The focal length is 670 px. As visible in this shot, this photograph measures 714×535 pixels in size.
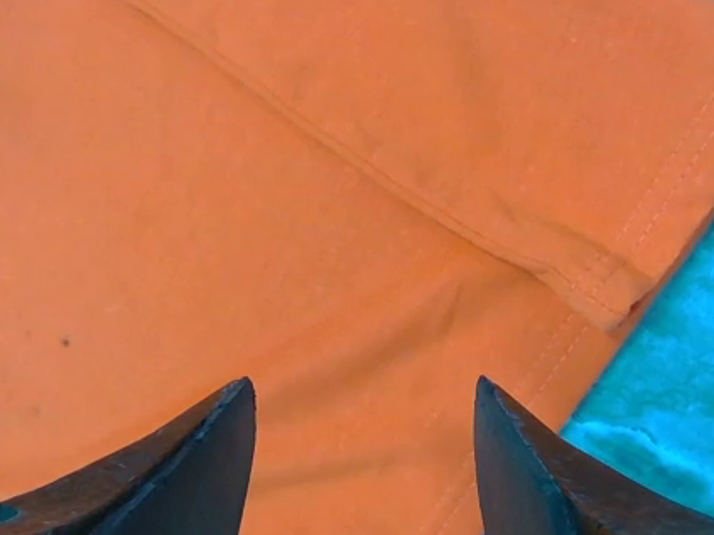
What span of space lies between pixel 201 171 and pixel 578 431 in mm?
168

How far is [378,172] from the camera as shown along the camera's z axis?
23.2 cm

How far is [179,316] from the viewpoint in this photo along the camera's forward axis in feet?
0.88

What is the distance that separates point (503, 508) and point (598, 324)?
0.10 meters

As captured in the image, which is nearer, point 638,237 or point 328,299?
point 638,237

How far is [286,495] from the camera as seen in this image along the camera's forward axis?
0.25 m

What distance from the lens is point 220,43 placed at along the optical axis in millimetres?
255

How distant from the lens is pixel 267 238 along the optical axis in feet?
0.83

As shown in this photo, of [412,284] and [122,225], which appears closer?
[412,284]

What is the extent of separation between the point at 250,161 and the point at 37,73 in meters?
0.11

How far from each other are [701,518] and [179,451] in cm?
7.2

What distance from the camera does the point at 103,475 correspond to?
0.09 m

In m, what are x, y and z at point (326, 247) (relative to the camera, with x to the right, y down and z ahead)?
(-0.011, -0.007, 0.242)

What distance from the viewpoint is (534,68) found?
0.694ft

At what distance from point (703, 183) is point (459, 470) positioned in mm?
119

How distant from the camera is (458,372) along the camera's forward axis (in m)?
0.22

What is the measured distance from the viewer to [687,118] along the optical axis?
0.627ft

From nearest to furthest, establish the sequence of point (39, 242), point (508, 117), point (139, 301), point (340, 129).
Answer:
point (508, 117), point (340, 129), point (139, 301), point (39, 242)

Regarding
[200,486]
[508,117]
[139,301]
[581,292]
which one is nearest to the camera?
[200,486]

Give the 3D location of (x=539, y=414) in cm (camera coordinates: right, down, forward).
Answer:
(6.0, 4.8, 21.4)

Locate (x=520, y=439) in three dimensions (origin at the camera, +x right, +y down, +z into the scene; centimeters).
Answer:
(2.6, 2.7, 10.2)

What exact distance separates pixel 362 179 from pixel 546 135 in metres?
0.06

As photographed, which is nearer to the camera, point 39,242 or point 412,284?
point 412,284
